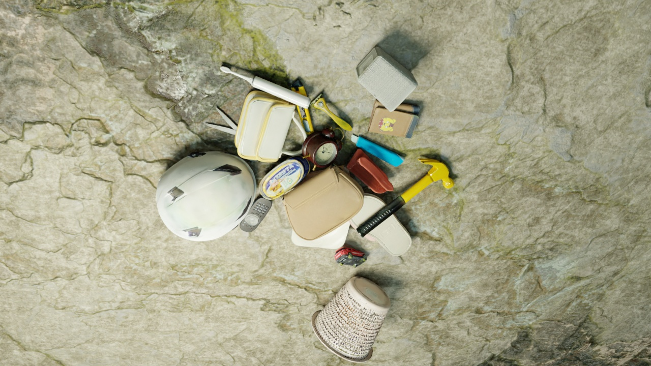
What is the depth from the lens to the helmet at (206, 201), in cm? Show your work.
Edges: (156, 196), (255, 196)
Real span parallel to the image plane ≈ 24.9 cm
Span in pixels = 255 - 156 = 99 px
Focal length ≈ 470 px
Depth = focal length × real span / span in pixels = 470 × 24.9 / 99 = 118.2 cm
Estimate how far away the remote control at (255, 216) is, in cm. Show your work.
Edges: (266, 199), (244, 231)
Real span parallel to the image plane ≈ 11.1 cm
Span in pixels = √((266 - 244)² + (231 - 199)²) = 39 px
Depth = focal length × real span / span in pixels = 470 × 11.1 / 39 = 133.8 cm
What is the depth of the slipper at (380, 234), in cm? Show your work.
Edges: (358, 211), (410, 246)
Real span parallel to the image plane ≈ 17.9 cm
Span in pixels = √((410 - 358)² + (246 - 211)²) = 63 px
Depth = focal length × real span / span in pixels = 470 × 17.9 / 63 = 133.5 cm
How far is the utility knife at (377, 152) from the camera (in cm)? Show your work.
Edges: (351, 136), (401, 163)
Real span parallel to the image plane ≈ 15.1 cm
Span in pixels = √((401 - 351)² + (163 - 136)²) = 57 px
Depth = focal length × real span / span in pixels = 470 × 15.1 / 57 = 124.5 cm
